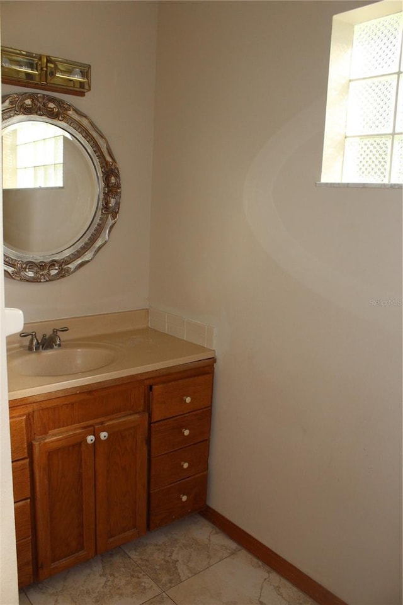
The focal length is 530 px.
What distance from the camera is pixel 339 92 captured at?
1.84 meters

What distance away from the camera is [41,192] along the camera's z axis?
224cm

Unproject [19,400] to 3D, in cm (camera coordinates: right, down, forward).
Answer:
(-61, 33, 178)

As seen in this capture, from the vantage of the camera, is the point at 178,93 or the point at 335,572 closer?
the point at 335,572

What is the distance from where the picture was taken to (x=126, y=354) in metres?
2.23

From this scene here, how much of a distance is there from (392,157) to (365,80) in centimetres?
29

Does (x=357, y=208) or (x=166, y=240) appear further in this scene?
(x=166, y=240)

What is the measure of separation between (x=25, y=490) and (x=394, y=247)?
149 centimetres

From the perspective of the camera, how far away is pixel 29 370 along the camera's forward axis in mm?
2141

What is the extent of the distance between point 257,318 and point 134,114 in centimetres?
116

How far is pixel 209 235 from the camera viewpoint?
2320 mm

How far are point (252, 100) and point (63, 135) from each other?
822 mm

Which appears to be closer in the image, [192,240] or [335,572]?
[335,572]

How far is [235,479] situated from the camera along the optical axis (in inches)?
90.8

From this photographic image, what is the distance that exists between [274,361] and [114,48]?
61.8 inches

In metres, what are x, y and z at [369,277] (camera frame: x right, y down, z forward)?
(0.55, -0.08, 1.73)

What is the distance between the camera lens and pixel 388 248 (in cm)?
167

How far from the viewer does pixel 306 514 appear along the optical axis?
201 cm

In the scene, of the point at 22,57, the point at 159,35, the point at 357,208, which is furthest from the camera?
the point at 159,35

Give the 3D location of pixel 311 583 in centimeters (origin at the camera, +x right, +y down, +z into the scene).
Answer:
(42, 107, 200)

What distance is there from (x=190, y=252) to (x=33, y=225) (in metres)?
0.70

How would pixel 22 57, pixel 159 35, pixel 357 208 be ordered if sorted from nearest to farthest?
1. pixel 357 208
2. pixel 22 57
3. pixel 159 35

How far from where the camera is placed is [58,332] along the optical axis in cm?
241
